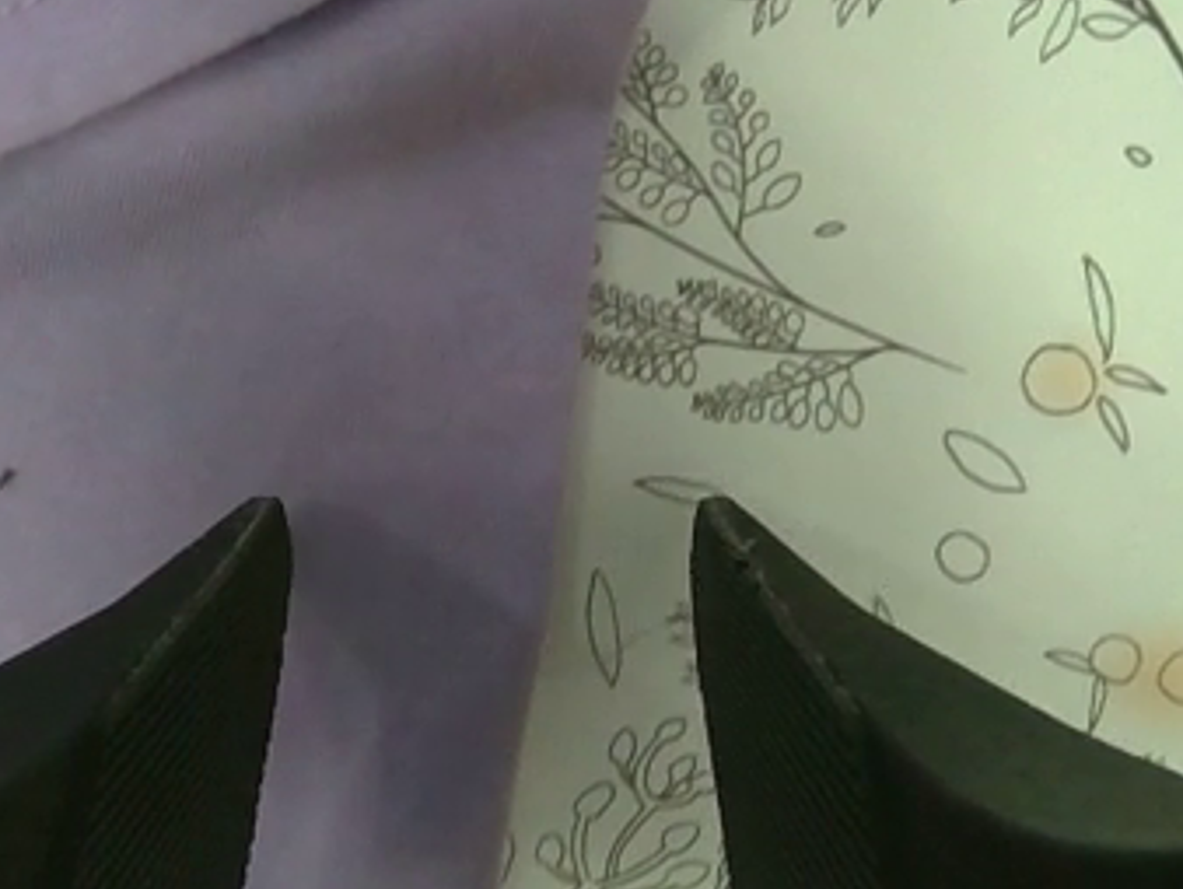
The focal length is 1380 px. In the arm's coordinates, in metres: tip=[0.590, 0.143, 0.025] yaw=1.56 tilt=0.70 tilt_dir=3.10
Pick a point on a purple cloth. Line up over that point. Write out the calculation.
Purple cloth: at (71, 89)
Where the gripper would land: (485, 513)
Error right in the picture ≈ -0.043 m
Error up in the picture ≈ 0.048 m
Picture right, in the arm's axes = (cos(yaw), sin(yaw)) = (cos(1.56), sin(1.56)) = (0.011, 1.000)
Picture up, in the arm's axes = (-sin(yaw), cos(yaw)) = (-1.000, 0.011)
Move = error right × picture right + error up × picture up = -0.043 × (0.011, 1.000) + 0.048 × (-1.000, 0.011) = (-0.048, -0.042) m
Target = tip + move = (0.590, 0.143) + (-0.048, -0.042) = (0.542, 0.101) m
Distance to move = √((-0.048)² + (-0.042)²) = 0.064 m
Already lined up (within 0.02 m)? 0.064 ≥ 0.02, so no
